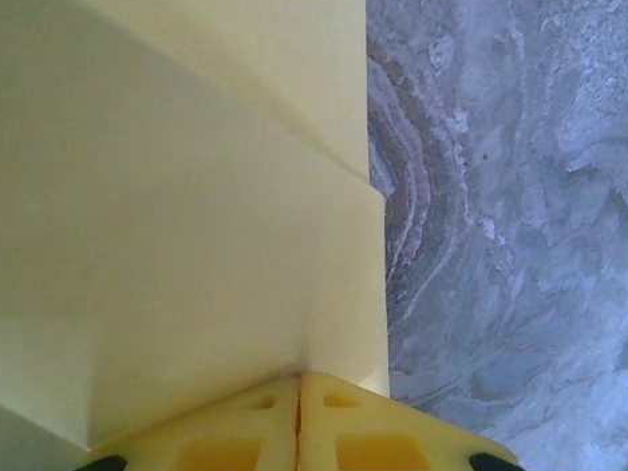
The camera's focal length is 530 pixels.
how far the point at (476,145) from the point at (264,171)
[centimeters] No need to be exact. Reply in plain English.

Looks like 5 cm.

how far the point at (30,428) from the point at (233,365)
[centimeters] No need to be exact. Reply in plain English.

Looks like 3 cm.

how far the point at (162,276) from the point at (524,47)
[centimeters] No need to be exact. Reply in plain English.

Looks like 8 cm.

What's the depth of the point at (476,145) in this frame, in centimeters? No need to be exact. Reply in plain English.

Roughly 10 cm from the viewpoint.

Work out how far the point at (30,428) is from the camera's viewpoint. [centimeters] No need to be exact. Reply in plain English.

Close to 6 cm.

